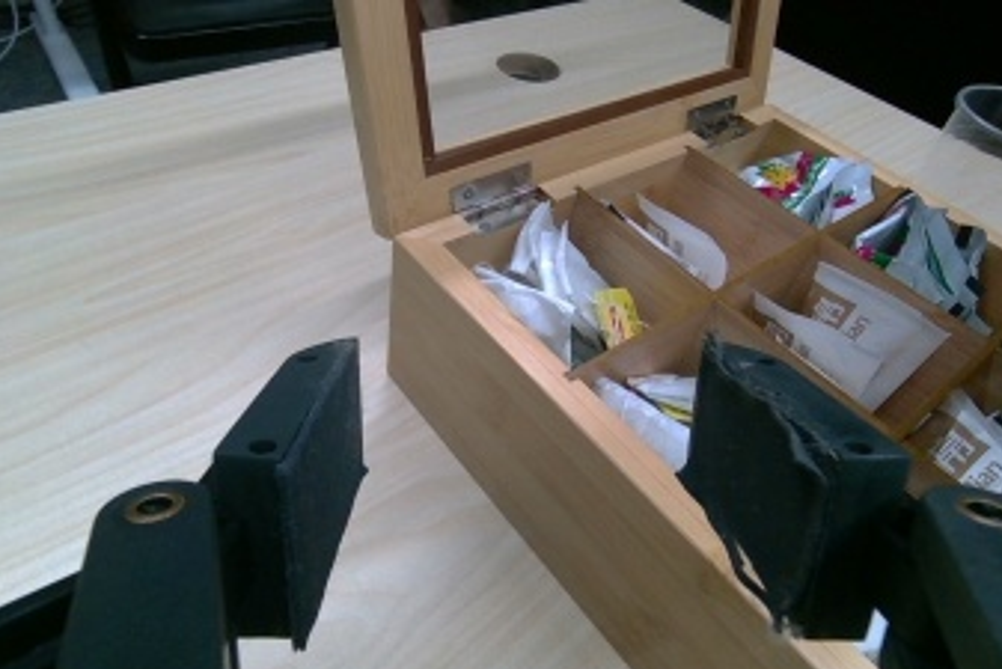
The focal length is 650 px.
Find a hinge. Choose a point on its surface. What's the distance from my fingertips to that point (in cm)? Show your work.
Where the fingertips would meet: at (530, 399), depth ≈ 11.4 cm
Hinge: at (495, 200), depth ≈ 24.3 cm
Forward = object depth − fingertip depth = 24.3 − 11.4 = 12.9 cm
Right of the fingertips ≈ -0.2 cm
Down from the fingertips ≈ -6.6 cm
Total distance = √(forward² + right² + down²) = √(12.9² + (-0.2)² + (-6.6)²) = 14.5 cm
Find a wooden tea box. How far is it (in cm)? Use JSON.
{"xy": [584, 105], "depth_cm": 26.4}
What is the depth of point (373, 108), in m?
0.201
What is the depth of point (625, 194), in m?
0.273
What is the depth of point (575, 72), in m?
0.263
